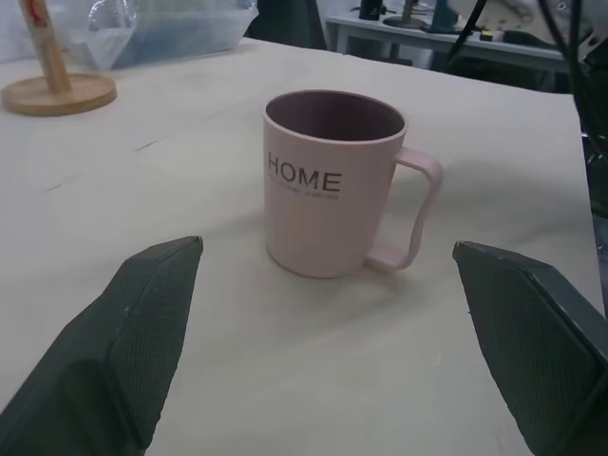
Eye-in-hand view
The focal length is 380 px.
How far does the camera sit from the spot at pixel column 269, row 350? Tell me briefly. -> It's 189 millimeters away.
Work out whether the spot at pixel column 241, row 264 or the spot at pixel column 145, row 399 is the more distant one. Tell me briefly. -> The spot at pixel column 241, row 264 is further away.
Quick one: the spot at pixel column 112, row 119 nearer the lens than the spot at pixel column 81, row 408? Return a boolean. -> false
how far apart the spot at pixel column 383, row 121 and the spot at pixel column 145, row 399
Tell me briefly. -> Close to 201 millimeters.
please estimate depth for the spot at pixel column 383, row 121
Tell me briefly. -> Looks like 227 millimeters.
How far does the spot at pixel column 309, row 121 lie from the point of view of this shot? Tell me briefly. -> About 236 millimeters from the camera.
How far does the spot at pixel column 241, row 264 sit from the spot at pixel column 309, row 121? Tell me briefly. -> Best guess: 100 millimeters.
